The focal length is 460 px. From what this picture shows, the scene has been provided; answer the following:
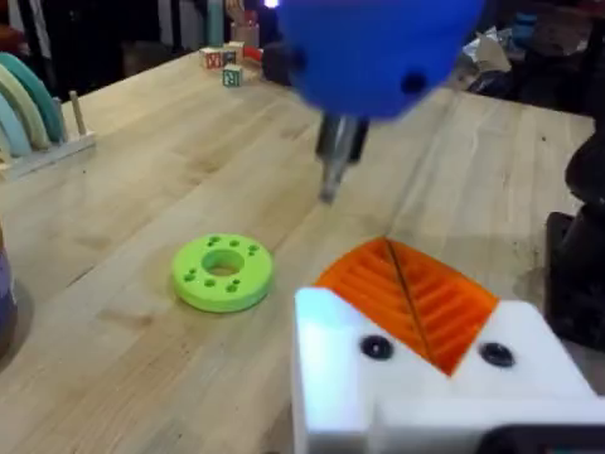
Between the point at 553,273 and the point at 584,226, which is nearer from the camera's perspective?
the point at 584,226

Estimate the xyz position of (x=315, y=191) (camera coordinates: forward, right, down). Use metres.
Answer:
(0.556, 0.015, -0.043)

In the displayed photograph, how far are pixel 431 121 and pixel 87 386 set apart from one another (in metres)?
0.649

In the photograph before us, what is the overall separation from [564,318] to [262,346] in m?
0.254

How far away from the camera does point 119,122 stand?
2.161 ft

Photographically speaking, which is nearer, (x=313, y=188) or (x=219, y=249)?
(x=219, y=249)

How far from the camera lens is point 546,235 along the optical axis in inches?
20.47

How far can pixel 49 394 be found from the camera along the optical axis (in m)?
0.305

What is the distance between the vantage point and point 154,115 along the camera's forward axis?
2.264 feet

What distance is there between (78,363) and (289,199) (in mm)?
287

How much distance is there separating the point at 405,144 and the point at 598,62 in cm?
135.3

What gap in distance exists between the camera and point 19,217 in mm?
458

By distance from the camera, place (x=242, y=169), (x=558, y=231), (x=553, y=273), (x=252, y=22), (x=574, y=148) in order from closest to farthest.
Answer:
(x=553, y=273) < (x=558, y=231) < (x=242, y=169) < (x=574, y=148) < (x=252, y=22)

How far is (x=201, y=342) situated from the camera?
354mm

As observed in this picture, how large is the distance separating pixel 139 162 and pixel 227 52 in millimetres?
415

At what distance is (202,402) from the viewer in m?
0.313

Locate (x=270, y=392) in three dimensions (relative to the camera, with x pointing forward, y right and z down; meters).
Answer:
(0.325, -0.023, 0.118)

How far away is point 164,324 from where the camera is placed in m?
0.364

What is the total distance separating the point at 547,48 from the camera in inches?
69.38

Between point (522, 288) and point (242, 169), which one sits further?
point (242, 169)

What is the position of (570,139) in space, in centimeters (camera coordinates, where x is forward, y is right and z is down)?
(76.0, 42.6, -14.0)

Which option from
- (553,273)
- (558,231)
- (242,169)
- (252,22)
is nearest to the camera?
(553,273)

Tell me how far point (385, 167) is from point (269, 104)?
253 millimetres
